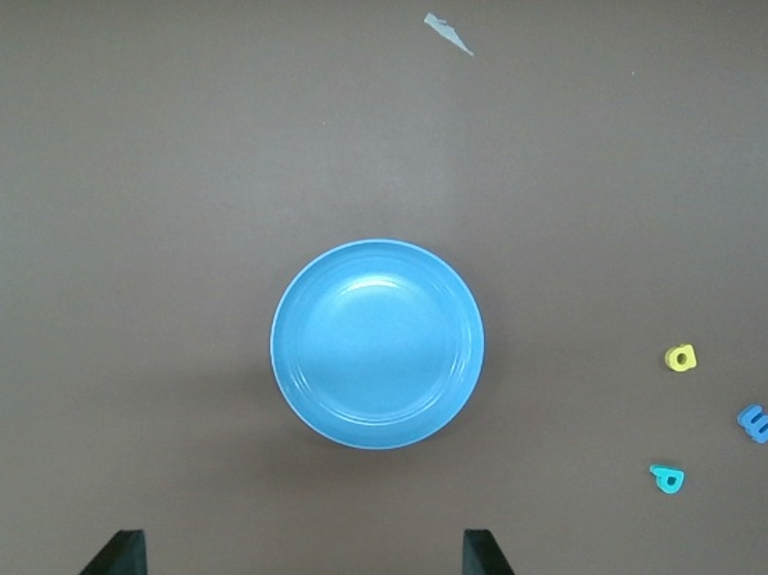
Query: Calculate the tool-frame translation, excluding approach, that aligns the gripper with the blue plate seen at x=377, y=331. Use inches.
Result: right by 1.8 inches, up by 1.5 inches
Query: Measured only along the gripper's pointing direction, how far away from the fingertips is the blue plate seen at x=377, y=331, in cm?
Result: 35.4 centimetres
